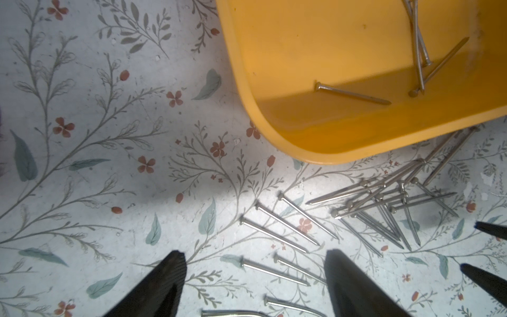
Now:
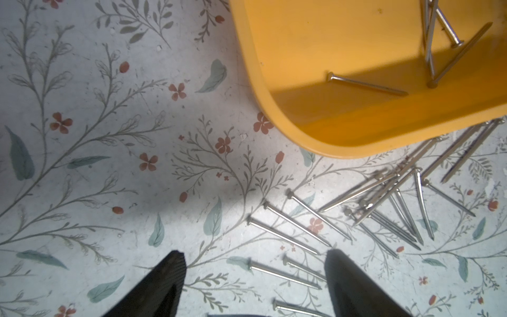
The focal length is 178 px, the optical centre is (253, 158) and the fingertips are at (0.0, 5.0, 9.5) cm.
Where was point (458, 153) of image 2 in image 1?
[438, 158]
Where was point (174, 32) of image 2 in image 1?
[172, 43]
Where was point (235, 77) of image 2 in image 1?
[229, 86]
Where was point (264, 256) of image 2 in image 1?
[256, 254]
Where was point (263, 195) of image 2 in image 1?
[256, 196]
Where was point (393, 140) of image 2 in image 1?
[376, 146]
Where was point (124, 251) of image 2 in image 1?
[122, 249]
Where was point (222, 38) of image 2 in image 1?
[217, 50]
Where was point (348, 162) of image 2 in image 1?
[335, 166]
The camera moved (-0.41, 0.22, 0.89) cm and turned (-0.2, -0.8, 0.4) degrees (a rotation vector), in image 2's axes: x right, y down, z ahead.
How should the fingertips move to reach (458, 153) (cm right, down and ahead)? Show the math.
In image 1: (438, 158)
Lens distortion: small
Corrected for the turn = (438, 158) rotated by (0.2, 0.8, -0.4) degrees = (443, 156)
Disparity in x = 443 − 458 = -15 px
Pixels from centre = 443 − 253 = 190 px
Depth = (focal length × move right − pixels from centre × move ahead) ÷ disparity = (178 × (-0.41) − 190 × 0.89) ÷ (-15) = (-72.98 − 169.1) ÷ (-15) = -242.08 ÷ (-15) = 16.1 cm
Right of the camera ≈ 18.7 cm
Down from the camera ≈ -0.4 cm
Offset = (right, down, depth) − fingertips = (18.7, -0.4, 16.1) − (0.0, 5.0, 9.5) = (18.7, -5.4, 6.6) cm
Between the fingers? no
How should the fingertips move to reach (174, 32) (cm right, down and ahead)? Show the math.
In image 1: (172, 43)
Lens distortion: small
Corrected for the turn = (172, 43) rotated by (0.2, 0.8, -0.4) degrees = (174, 43)
Disparity in y = 43 − 32 = 11 px
Pixels from centre = 43 − 158 = -115 px
Depth = (focal length × move down − pixels from centre × move ahead) ÷ disparity = (178 × 0.22 − (-115) × 0.89) ÷ 11 = (39.16 − (-102.35)) ÷ 11 = 141.51 ÷ 11 = 12.9 cm
Right of the camera ≈ -5.7 cm
Down from the camera ≈ -8.6 cm
Offset = (right, down, depth) − fingertips = (-5.7, -8.6, 12.9) − (0.0, 5.0, 9.5) = (-5.7, -13.6, 3.4) cm
Between the fingers? no
